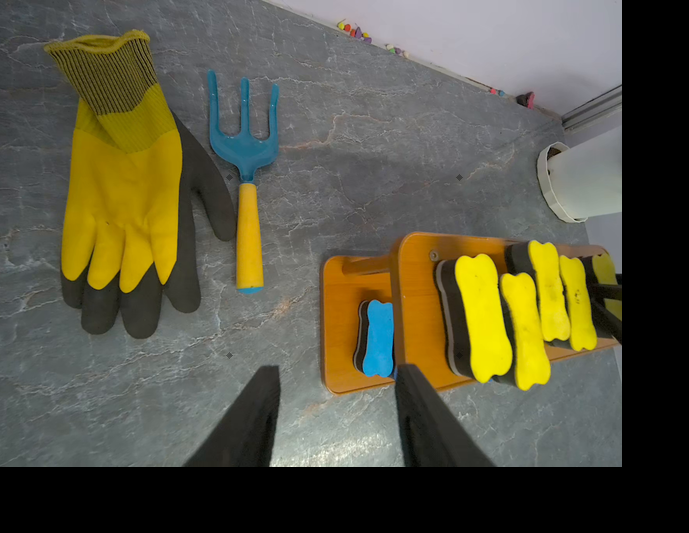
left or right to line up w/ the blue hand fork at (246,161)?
Left
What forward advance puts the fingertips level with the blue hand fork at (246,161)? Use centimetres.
21.2 cm
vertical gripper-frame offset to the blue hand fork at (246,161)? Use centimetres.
Up by 2.5 cm
